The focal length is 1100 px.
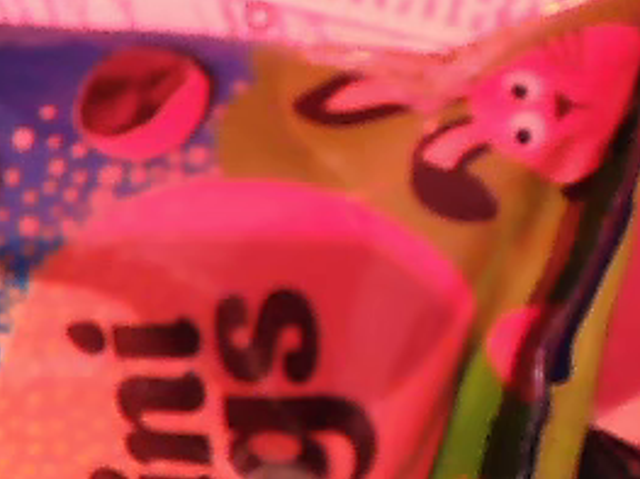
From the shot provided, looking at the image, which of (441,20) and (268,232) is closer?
(268,232)

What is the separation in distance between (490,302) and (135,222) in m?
0.035

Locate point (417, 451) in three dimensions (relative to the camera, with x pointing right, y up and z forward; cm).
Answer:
(0.9, -2.1, 11.0)

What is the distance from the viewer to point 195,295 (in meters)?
0.103

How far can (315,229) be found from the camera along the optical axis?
0.102 meters

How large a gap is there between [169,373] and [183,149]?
22 millimetres

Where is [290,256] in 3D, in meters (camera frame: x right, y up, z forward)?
(-0.003, -0.002, 0.102)

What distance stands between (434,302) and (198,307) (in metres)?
0.022

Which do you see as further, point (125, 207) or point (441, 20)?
point (441, 20)

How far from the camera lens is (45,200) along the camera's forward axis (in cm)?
10.4

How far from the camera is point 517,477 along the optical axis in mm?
116

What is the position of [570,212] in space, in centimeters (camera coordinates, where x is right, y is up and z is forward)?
(2.4, 0.3, 11.0)

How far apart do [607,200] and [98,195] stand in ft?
0.163

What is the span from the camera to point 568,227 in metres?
0.111

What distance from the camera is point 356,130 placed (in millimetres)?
104

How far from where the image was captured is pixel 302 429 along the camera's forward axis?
10.4cm

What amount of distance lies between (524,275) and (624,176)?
0.014 metres

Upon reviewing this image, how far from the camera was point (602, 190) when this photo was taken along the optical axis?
0.364 ft

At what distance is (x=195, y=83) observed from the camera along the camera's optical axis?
103 millimetres
